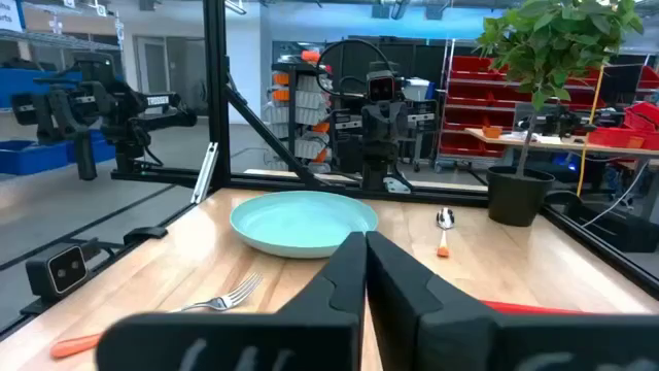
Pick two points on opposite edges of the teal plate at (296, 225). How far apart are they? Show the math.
True size ≈ 23.4 cm
Edges: (232, 224), (376, 224)
Apparent size = 376 - 232 = 144 px
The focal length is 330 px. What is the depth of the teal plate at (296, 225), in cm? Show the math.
Distance from the camera = focal length × true size / apparent size = 330 × 23.4 / 144 = 53.6 cm
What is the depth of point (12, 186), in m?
3.078
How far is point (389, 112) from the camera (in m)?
0.565
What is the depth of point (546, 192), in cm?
61.7
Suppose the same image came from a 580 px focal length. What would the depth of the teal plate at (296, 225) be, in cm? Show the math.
Distance from the camera = focal length × true size / apparent size = 580 × 23.4 / 144 = 94.2 cm
